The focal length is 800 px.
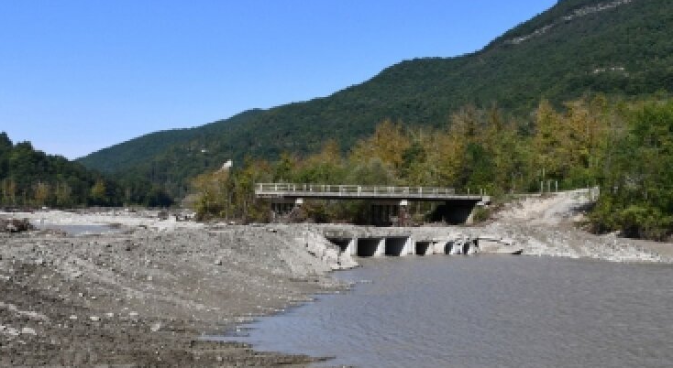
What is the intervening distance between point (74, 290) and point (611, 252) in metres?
39.6

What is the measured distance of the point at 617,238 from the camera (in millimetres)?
63908

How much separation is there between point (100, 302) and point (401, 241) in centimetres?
4031

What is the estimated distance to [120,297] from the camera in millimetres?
23223

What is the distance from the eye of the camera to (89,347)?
16790mm

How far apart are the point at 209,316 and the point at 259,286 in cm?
742

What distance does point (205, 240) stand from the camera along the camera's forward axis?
126 feet

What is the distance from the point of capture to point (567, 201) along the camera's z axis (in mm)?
78485

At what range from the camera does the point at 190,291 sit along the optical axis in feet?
86.8

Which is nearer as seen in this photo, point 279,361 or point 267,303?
point 279,361

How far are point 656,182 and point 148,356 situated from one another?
188 feet

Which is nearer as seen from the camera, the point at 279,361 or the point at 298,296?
the point at 279,361

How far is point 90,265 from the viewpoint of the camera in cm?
2640

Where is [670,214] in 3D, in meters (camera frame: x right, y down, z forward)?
(26.53, 2.44, 62.96)

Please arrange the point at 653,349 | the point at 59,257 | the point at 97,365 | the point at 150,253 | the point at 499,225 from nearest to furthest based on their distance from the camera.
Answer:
the point at 97,365, the point at 653,349, the point at 59,257, the point at 150,253, the point at 499,225

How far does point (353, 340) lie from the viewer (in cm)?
2128

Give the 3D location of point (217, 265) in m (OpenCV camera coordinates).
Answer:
(-4.74, 3.29, 32.40)

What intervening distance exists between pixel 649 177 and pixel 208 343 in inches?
2180

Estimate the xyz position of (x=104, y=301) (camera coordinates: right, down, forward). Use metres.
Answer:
(-6.37, 3.25, 22.40)

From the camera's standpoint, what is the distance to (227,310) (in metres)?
24.9

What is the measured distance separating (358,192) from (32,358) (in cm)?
5820

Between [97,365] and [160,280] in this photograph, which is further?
[160,280]

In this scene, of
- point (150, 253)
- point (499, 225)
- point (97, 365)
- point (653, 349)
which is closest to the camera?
point (97, 365)
